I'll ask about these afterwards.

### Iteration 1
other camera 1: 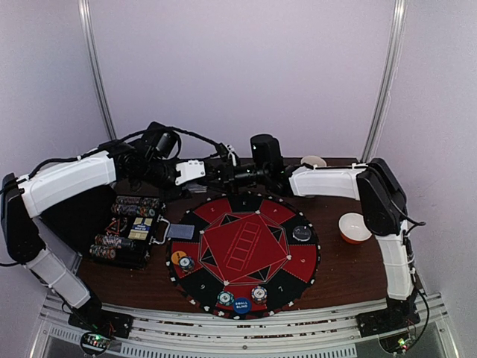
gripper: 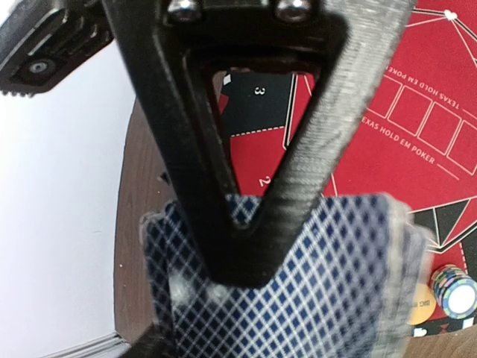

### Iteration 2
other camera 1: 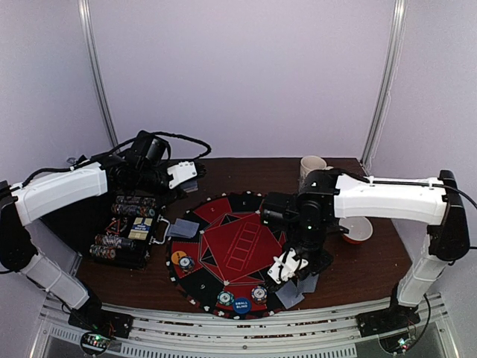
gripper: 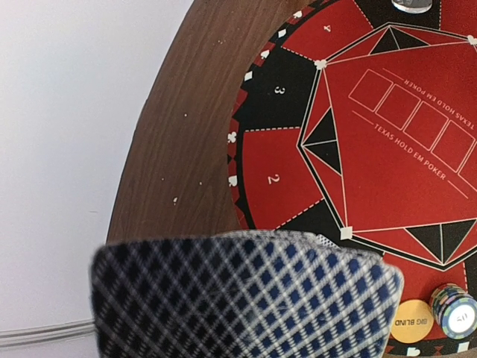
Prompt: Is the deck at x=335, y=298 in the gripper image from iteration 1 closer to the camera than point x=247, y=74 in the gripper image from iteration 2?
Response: Yes.

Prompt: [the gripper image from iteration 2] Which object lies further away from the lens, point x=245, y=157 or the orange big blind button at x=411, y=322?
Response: Point x=245, y=157.

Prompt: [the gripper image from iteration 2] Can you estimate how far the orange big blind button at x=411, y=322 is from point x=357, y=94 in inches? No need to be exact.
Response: About 10 in.

